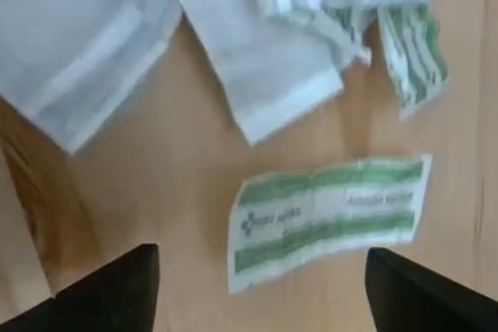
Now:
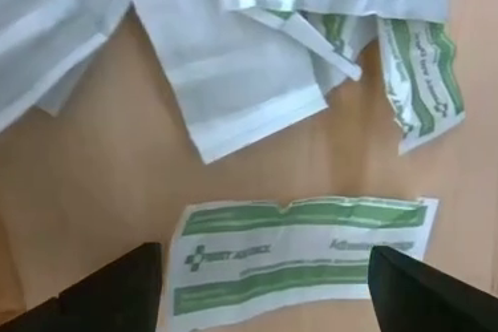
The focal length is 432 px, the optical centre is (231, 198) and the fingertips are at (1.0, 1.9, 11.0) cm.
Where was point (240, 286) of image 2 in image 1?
[281, 244]
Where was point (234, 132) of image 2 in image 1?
[272, 114]
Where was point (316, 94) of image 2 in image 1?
[334, 77]
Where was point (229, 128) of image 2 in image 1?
[268, 111]
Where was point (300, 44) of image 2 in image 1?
[323, 36]
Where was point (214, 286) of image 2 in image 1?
[263, 245]
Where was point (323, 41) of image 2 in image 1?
[342, 33]
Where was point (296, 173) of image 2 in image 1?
[317, 142]
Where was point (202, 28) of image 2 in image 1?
[243, 29]
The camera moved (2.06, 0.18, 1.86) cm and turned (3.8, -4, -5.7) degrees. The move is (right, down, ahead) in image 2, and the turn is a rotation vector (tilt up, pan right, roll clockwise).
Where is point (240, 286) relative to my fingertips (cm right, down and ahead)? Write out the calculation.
Match in image 1: (281, 244)
Lens distortion: small
With the camera's turn undone = (281, 244) rotated by (-3.8, 4, 5.7) degrees = (306, 280)
Shift in x = 306 - 240 = 66 px
Pixels from centre = 306 - 231 = 75 px
Depth = (focal length * move right - pixels from centre * move ahead) / shift = (432 * 2.06 - 75 * 1.86) / 66 = (889.92 - 139.5) / 66 = 750.42 / 66 = 11.4 cm
Right of the camera = (x - centre x) * depth / focal length = (240 - 231) * 11.4 / 432 = 0.2 cm
Down from the camera = (y - centre y) * depth / focal length = (286 - 198) * 11.4 / 432 = 2.3 cm
Offset = (right, down, depth) - fingertips = (0.2, 2.3, 11.4) - (1.0, 1.9, 11.0) = (-0.8, 0.4, 0.4) cm
Is that point where the fingertips would close? yes
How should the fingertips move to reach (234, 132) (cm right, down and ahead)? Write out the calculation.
Match in image 1: (272, 114)
Lens distortion: small
With the camera's turn undone = (272, 114) rotated by (-3.8, 4, 5.7) degrees = (309, 149)
Shift in x = 309 - 234 = 75 px
Pixels from centre = 309 - 231 = 78 px
Depth = (focal length * move right - pixels from centre * move ahead) / shift = (432 * 2.06 - 78 * 1.86) / 75 = (889.92 - 145.08) / 75 = 744.84 / 75 = 9.9 cm
Right of the camera = (x - centre x) * depth / focal length = (234 - 231) * 9.9 / 432 = 0.1 cm
Down from the camera = (y - centre y) * depth / focal length = (132 - 198) * 9.9 / 432 = -1.5 cm
Offset = (right, down, depth) - fingertips = (0.1, -1.5, 9.9) - (1.0, 1.9, 11.0) = (-0.9, -3.4, -1.1) cm
Is that point where the fingertips would close? no
